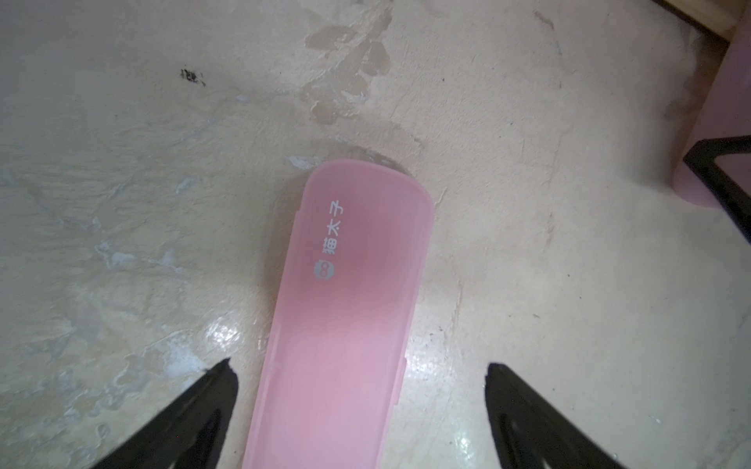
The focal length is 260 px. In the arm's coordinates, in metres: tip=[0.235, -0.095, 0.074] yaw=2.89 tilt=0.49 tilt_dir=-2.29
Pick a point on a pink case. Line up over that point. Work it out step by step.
Pink case: at (335, 364)
Where the gripper would land: (346, 328)
Gap right in the picture ≈ -0.007 m
Gap up in the picture ≈ -0.018 m
Picture right, in the arm's axes = (cos(yaw), sin(yaw)) = (cos(2.89), sin(2.89)) = (-0.969, 0.249)
Picture up, in the arm's axes = (-sin(yaw), cos(yaw)) = (-0.249, -0.969)
Move = gap right × picture right + gap up × picture up = -0.007 × (-0.969, 0.249) + (-0.018) × (-0.249, -0.969) = (0.011, 0.016) m
Goal = tip + move = (0.235, -0.095) + (0.011, 0.016) = (0.246, -0.079) m
Length of the move = √(0.011² + 0.016²) = 0.019 m
Already lined up (within 0.02 m)? 0.019 < 0.02, so yes
